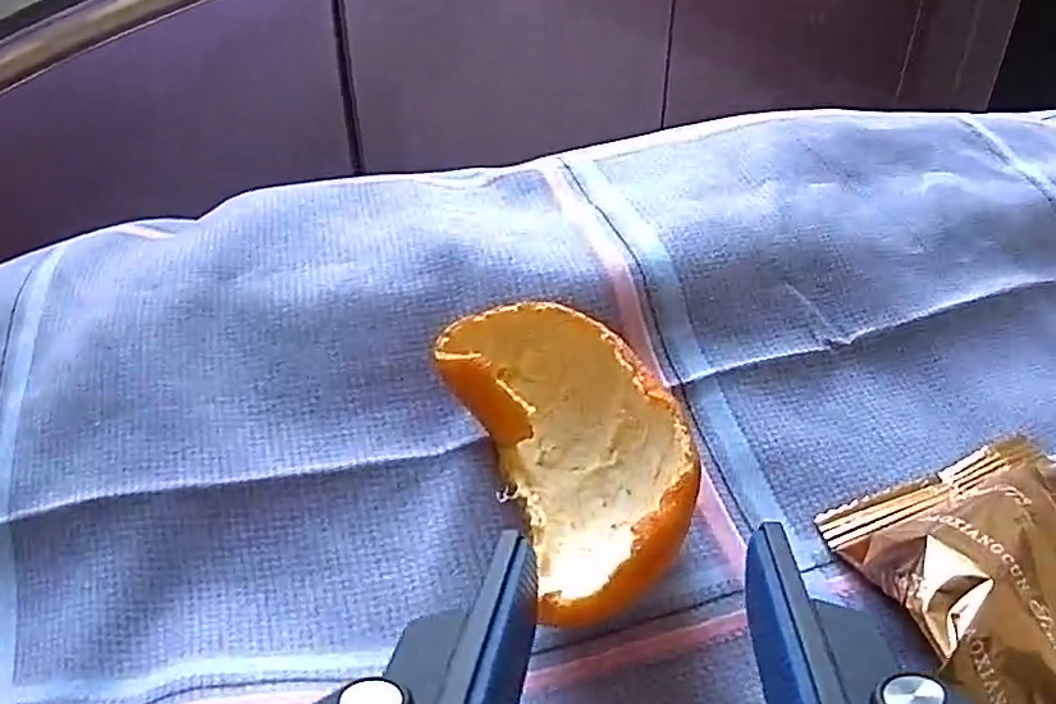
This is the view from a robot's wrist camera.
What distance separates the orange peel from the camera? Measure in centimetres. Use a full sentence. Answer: Measured from the camera, the orange peel is 15.1cm away.
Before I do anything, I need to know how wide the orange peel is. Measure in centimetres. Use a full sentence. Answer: The orange peel has a width of 3.9cm.
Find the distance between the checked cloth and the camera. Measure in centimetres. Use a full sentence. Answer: Measured from the camera, the checked cloth is 15.0cm away.
